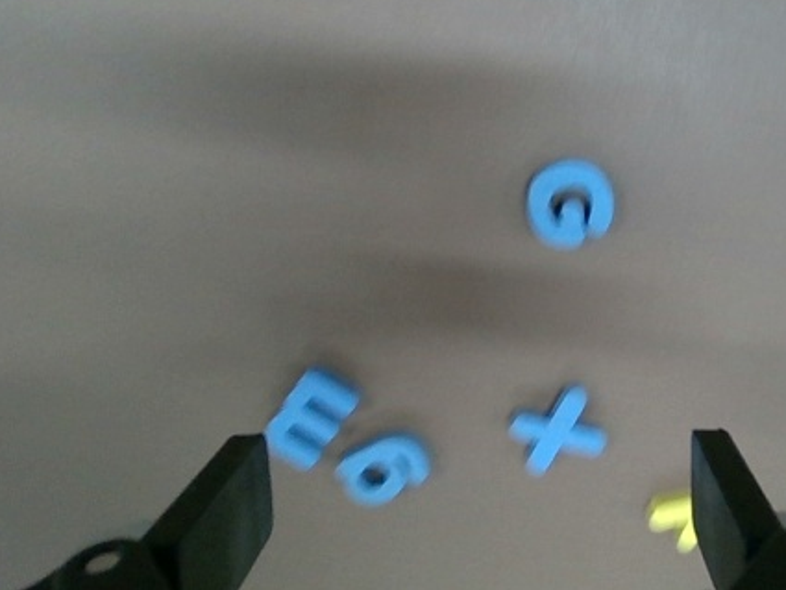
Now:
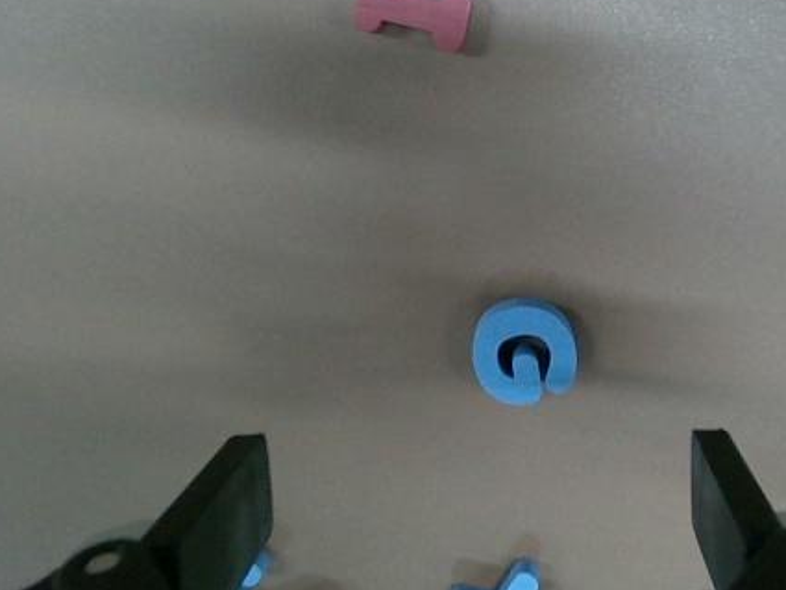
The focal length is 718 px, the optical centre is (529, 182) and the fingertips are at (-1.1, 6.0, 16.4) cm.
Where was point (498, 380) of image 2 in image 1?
[548, 228]
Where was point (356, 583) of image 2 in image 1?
[430, 412]
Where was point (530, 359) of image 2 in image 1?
[576, 210]
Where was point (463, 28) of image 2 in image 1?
out of view
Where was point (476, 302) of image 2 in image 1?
[529, 166]
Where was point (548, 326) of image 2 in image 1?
[591, 177]
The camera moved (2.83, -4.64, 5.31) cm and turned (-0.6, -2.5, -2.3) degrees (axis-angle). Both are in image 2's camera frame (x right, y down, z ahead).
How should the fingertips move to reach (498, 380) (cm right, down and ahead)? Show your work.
In image 1: (548, 228)
Lens distortion: small
Corrected for the turn = (548, 228) rotated by (0.6, 2.5, 2.3) degrees = (578, 222)
Shift in y = 222 - 380 = -158 px
Pixels from centre = 222 - 182 = 40 px
Depth = (focal length * move down - pixels from centre * move ahead) / shift = (718 * (-4.64) - 40 * 5.31) / (-158) = (-3331.52 - 212.4) / (-158) = -3543.92 / (-158) = 22.4 cm
Right of the camera = (x - centre x) * depth / focal length = (498 - 529) * 22.4 / 718 = -1.0 cm
Down from the camera = (y - centre y) * depth / focal length = (380 - 182) * 22.4 / 718 = 6.2 cm
From the fingertips = (right, down, depth) - fingertips = (-1.0, 6.2, 22.4) - (-1.1, 6.0, 16.4) = (0.1, 0.2, 6.0) cm
Would the fingertips close on that exact spot? no
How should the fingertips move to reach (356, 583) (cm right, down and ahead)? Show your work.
In image 1: (430, 412)
Lens distortion: small
Corrected for the turn = (430, 412) rotated by (0.6, 2.5, 2.3) degrees = (453, 399)
Shift in y = 399 - 583 = -184 px
Pixels from centre = 399 - 182 = 217 px
Depth = (focal length * move down - pixels from centre * move ahead) / shift = (718 * (-4.64) - 217 * 5.31) / (-184) = (-3331.52 - 1152.27) / (-184) = -4483.79 / (-184) = 24.4 cm
Right of the camera = (x - centre x) * depth / focal length = (356 - 529) * 24.4 / 718 = -5.9 cm
Down from the camera = (y - centre y) * depth / focal length = (583 - 182) * 24.4 / 718 = 13.6 cm
From the fingertips = (right, down, depth) - fingertips = (-5.9, 13.6, 24.4) - (-1.1, 6.0, 16.4) = (-4.8, 7.6, 8.0) cm
Would the fingertips close on that exact spot? no
